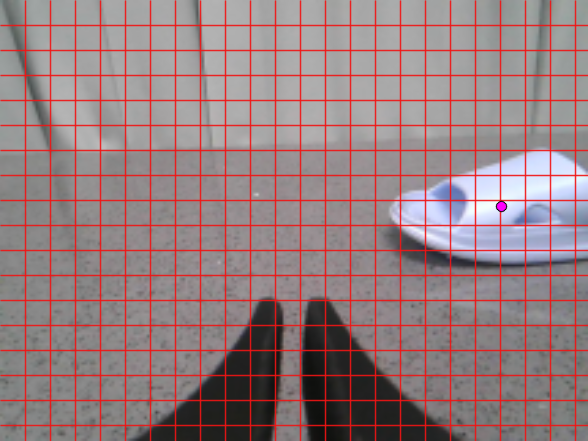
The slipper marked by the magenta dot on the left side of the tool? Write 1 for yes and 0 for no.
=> 0
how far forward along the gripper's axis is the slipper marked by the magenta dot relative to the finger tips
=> Something like 0.184 m.
